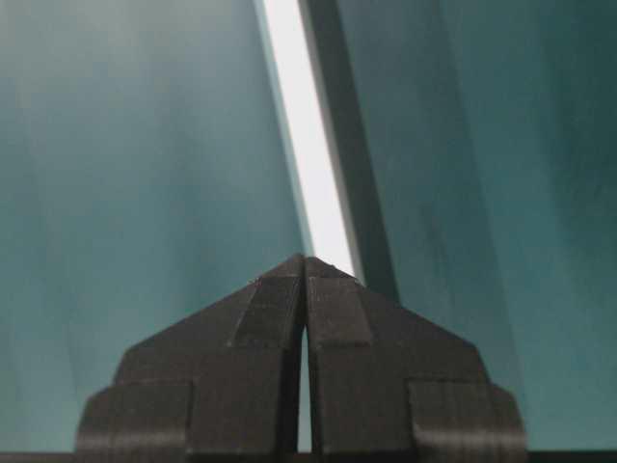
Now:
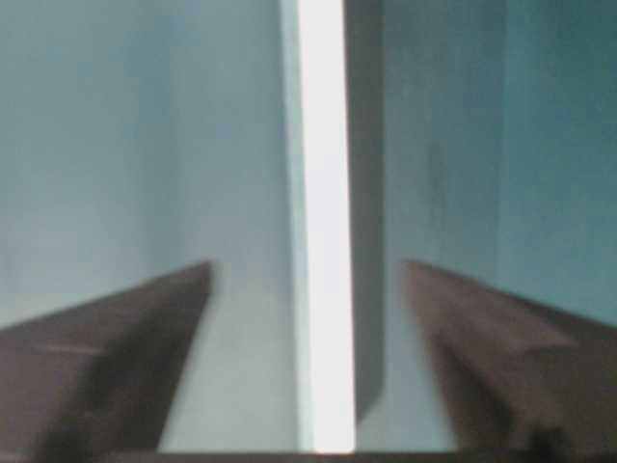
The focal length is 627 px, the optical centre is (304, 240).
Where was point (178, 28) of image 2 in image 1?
[205, 151]
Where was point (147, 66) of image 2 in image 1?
[183, 183]
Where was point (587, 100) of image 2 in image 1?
[546, 146]
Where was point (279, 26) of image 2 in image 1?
[282, 135]
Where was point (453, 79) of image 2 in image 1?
[429, 150]
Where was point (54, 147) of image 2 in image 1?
[114, 260]
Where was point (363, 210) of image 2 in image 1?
[375, 272]
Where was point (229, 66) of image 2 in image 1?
[247, 172]
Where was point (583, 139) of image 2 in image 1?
[551, 178]
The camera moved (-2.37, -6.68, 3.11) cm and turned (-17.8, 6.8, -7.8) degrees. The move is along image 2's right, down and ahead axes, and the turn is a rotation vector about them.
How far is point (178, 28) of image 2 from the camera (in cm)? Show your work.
Same point in image 1: (205, 151)
Lens distortion: small
Corrected for the turn = (205, 151) rotated by (17.8, -6.8, 7.8) degrees = (141, -90)
Shift in y = -90 - 28 = -118 px
Pixels from centre = -90 - 240 = -330 px
Depth = (focal length * move down - pixels from centre * move ahead) / shift = (627 * (-6.68) - (-330) * 3.11) / (-118) = (-4188.36 - (-1026.3)) / (-118) = -3162.06 / (-118) = 26.8 cm
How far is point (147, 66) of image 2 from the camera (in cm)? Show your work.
Same point in image 1: (183, 183)
Lens distortion: small
Corrected for the turn = (183, 183) rotated by (17.8, -6.8, 7.8) degrees = (113, -55)
Shift in y = -55 - 66 = -121 px
Pixels from centre = -55 - 240 = -295 px
Depth = (focal length * move down - pixels from centre * move ahead) / shift = (627 * (-6.68) - (-295) * 3.11) / (-121) = (-4188.36 - (-917.45)) / (-121) = -3270.91 / (-121) = 27.0 cm
